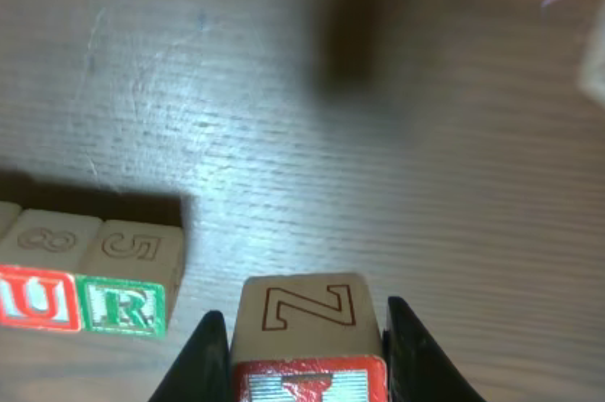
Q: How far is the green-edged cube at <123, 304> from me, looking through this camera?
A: Around 161 mm.
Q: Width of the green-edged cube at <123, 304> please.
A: Around 29 mm.
